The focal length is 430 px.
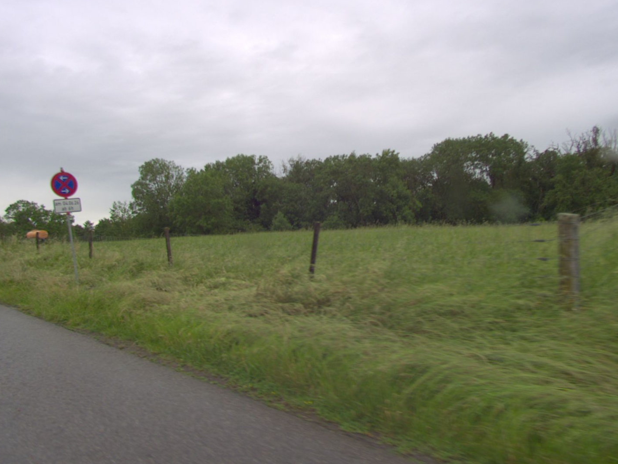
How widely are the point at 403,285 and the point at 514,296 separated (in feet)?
4.23

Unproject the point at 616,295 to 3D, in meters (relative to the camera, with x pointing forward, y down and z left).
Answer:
(4.75, 0.66, -3.29)

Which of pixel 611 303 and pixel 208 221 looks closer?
pixel 611 303

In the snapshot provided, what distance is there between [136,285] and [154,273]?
1.32 meters

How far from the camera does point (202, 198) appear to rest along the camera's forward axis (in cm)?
7312

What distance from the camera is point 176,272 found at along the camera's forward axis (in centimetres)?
942

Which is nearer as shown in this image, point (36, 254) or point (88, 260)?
point (88, 260)

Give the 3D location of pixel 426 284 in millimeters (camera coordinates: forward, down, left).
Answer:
(6000, 696, -1606)

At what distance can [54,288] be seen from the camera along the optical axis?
8.80 m

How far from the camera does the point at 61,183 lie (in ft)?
32.6

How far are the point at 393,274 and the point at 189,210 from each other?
69.0m

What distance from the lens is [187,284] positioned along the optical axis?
8765 millimetres

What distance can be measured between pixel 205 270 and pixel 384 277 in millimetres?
4156

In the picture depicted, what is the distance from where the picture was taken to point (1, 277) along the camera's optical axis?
427 inches

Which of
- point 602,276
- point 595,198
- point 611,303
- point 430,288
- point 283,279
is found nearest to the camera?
point 611,303

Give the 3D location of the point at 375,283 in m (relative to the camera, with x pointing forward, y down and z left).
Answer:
(5.93, 0.67, -0.90)

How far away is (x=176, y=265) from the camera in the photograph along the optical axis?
33.2 feet

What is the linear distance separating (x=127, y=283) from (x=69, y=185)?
2845 millimetres

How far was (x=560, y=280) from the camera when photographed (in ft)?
15.9

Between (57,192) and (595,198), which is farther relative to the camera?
(595,198)

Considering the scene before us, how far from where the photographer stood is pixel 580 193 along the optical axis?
74.1m

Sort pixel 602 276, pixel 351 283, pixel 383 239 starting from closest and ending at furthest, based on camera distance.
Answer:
pixel 602 276 < pixel 351 283 < pixel 383 239

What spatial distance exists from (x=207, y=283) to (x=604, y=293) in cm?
612
